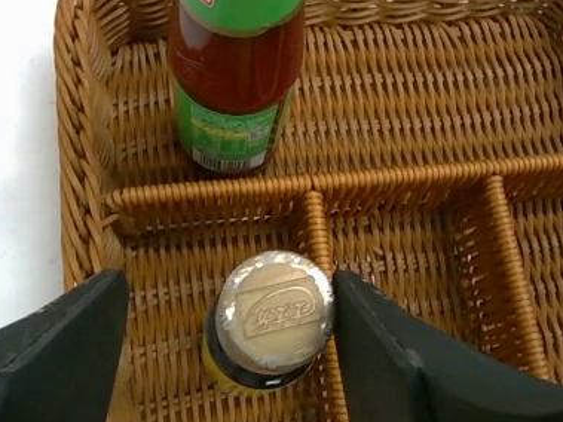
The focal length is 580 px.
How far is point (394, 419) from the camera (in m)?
0.090
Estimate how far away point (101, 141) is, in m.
0.271
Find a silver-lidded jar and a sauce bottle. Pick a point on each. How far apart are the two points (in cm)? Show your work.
Silver-lidded jar: at (271, 321), depth ≈ 13.7 cm
Sauce bottle: at (236, 21), depth ≈ 17.7 cm
Offset in the image plane ≈ 8.5 cm
Depth offset = 17.7 - 13.7 = 4.0 cm
Total distance = √(offset in the image plane² + depth offset²) = √(8.5² + 4.0²) = 9.4 cm
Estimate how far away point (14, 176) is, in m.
0.305
